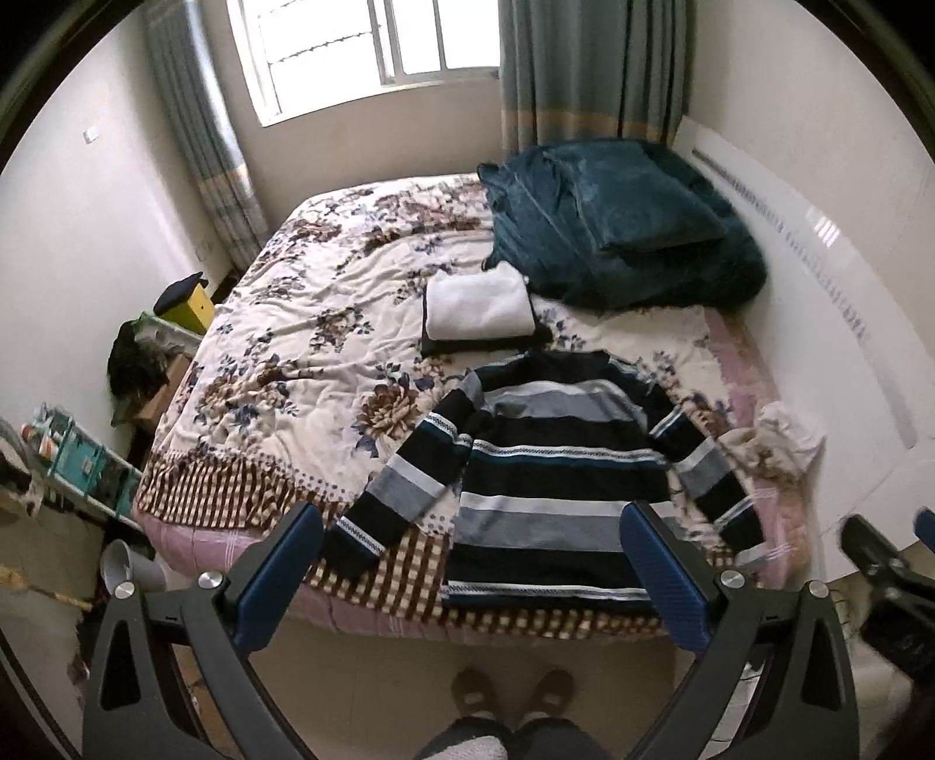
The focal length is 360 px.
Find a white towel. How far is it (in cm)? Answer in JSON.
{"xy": [485, 304], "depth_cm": 75.8}
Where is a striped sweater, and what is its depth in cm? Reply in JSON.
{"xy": [550, 439], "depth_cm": 63.7}
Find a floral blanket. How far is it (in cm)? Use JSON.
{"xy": [310, 378], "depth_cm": 76.6}
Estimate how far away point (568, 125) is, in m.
1.163
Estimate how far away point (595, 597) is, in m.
0.473
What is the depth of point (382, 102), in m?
1.215
